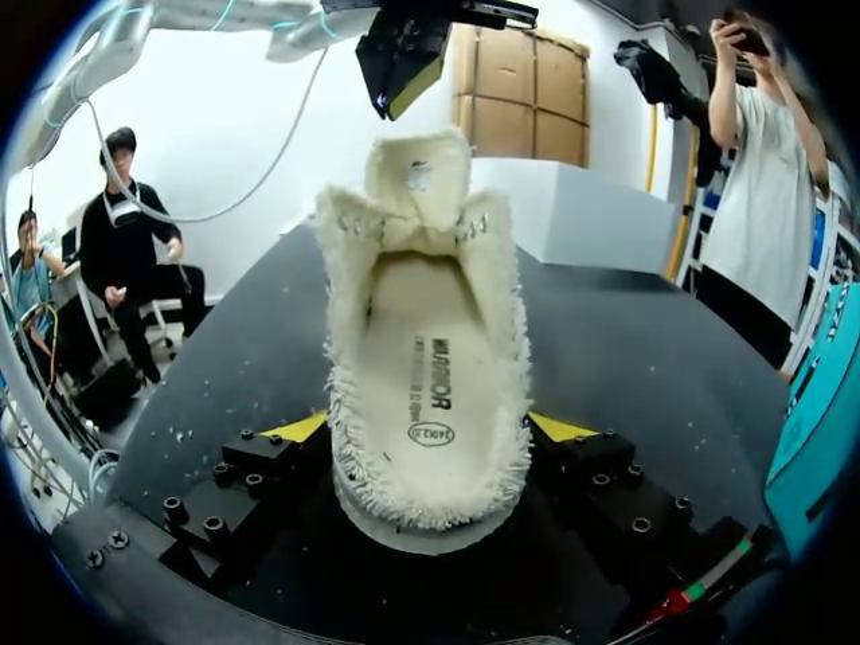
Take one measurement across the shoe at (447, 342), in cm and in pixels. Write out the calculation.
True span ≈ 7.4 cm
Edges: (325, 350), (527, 337)
Span in the image = √((527 − 325)² + (350 − 337)²) = 202 px
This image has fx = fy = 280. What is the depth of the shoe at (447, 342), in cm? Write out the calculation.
Depth = focal length × true span / span in the image = 280 × 7.4 / 202 = 10.3 cm
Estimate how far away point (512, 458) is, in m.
0.078
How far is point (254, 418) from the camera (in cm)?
12.2
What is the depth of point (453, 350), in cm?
14.6
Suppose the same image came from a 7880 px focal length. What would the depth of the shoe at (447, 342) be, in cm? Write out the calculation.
Depth = focal length × true span / span in the image = 7880 × 7.4 / 202 = 288.7 cm
